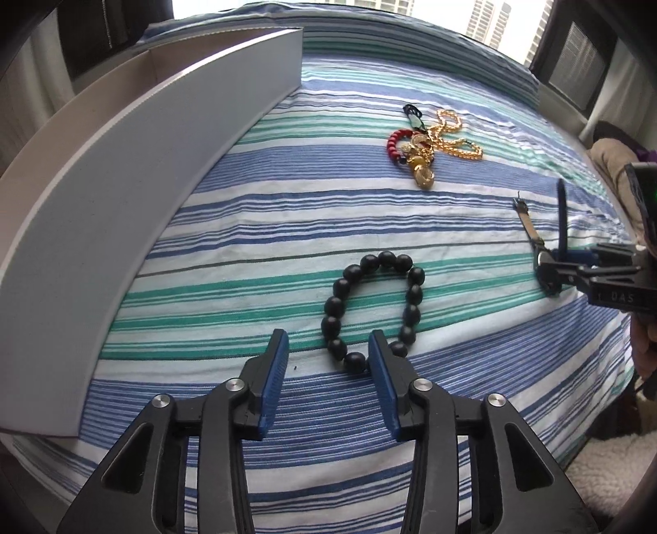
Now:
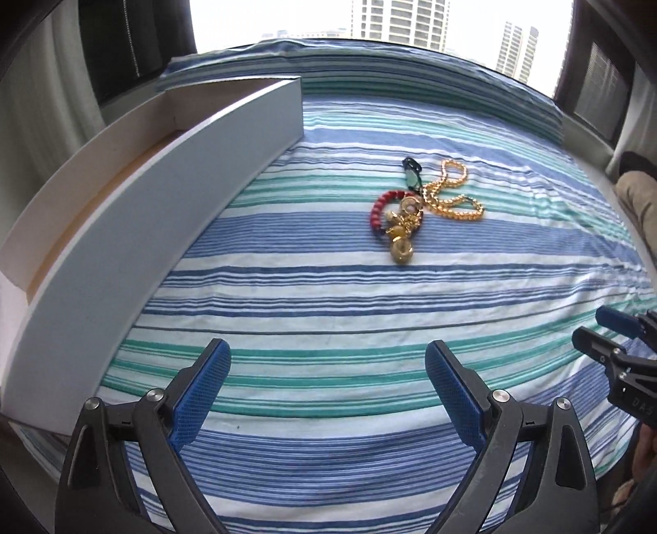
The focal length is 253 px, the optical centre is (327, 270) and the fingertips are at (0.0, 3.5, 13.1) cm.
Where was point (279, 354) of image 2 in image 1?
[328, 276]
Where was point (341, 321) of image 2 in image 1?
[385, 238]
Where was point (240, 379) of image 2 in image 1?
[289, 310]
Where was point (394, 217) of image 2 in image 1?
[413, 149]
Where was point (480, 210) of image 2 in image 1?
[479, 152]
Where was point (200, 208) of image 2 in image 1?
[206, 144]
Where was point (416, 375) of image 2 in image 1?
[463, 286]
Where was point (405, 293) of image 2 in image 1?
[436, 214]
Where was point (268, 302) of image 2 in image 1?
[304, 225]
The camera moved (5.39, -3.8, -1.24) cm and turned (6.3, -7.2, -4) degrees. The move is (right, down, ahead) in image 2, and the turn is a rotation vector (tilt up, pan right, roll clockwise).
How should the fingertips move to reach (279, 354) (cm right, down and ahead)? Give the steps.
In image 1: (328, 276)
Lens distortion: small
Corrected for the turn = (328, 276) rotated by (-6.3, 7.2, 4) degrees = (359, 305)
Parallax in x = 359 - 279 = 80 px
Pixels from centre = 359 - 327 = 32 px
Depth = (focal length × move right - pixels from centre × move ahead) / parallax = (253 × 5.39 - 32 × (-1.24)) / 80 = (1363.67 - (-39.68)) / 80 = 1403.35 / 80 = 17.5 cm
Right of the camera ≈ -3.5 cm
Down from the camera ≈ 6.2 cm
From the fingertips = (right, down, depth) - fingertips = (-3.5, 6.2, 17.5) - (0.0, 3.5, 13.1) = (-3.5, 2.7, 4.4) cm
Between the fingers? no
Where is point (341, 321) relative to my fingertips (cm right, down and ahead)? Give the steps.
In image 1: (385, 238)
Lens distortion: small
Corrected for the turn = (385, 238) rotated by (-6.3, 7.2, 4) degrees = (420, 271)
Parallax in x = 420 - 341 = 79 px
Pixels from centre = 420 - 327 = 93 px
Depth = (focal length × move right - pixels from centre × move ahead) / parallax = (253 × 5.39 - 93 × (-1.24)) / 79 = (1363.67 - (-115.32)) / 79 = 1478.99 / 79 = 18.7 cm
Right of the camera = (x - centre x) × depth / focal length = (341 - 327) × 18.7 / 253 = 1.0 cm
Down from the camera = (y - centre y) × depth / focal length = (321 - 270) × 18.7 / 253 = 3.8 cm
From the fingertips = (right, down, depth) - fingertips = (1.0, 3.8, 18.7) - (0.0, 3.5, 13.1) = (1.0, 0.3, 5.6) cm
Between the fingers? no
